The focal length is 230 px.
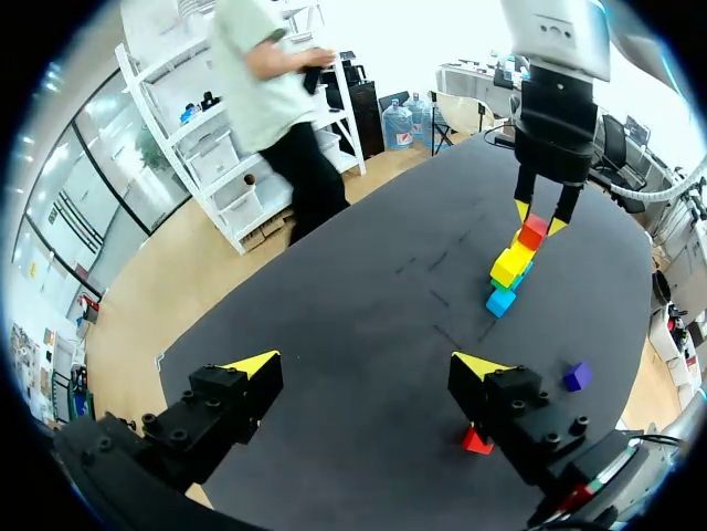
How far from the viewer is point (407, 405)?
0.833 ft

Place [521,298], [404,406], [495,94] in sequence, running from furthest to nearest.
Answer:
1. [495,94]
2. [521,298]
3. [404,406]

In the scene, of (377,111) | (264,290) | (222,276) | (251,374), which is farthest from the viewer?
(377,111)

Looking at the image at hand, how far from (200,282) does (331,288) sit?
5.150 ft

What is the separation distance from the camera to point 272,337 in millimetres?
333

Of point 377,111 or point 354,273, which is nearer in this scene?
point 354,273

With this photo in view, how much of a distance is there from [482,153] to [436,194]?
0.25 metres

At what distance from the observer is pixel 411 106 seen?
1.66m

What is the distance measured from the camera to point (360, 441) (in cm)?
23.5

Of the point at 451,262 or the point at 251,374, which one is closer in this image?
the point at 251,374

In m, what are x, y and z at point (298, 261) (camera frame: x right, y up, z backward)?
(-0.118, 0.016, -0.409)

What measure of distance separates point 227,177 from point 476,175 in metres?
1.26

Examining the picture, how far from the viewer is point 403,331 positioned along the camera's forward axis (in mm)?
310

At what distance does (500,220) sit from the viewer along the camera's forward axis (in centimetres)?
38.7

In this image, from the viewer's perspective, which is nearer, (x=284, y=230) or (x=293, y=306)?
(x=293, y=306)

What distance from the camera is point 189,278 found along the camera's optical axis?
57.75 inches

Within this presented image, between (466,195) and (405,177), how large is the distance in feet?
0.47

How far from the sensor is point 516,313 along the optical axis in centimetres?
28.8

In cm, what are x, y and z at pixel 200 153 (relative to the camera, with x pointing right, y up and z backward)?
(-87.7, 62.8, -89.9)

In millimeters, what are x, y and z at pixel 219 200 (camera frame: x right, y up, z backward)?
(-962, 462, -1277)

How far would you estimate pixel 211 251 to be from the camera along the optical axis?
1574 millimetres

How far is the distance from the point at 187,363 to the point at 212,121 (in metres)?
1.60

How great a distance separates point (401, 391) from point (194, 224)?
2.48 meters
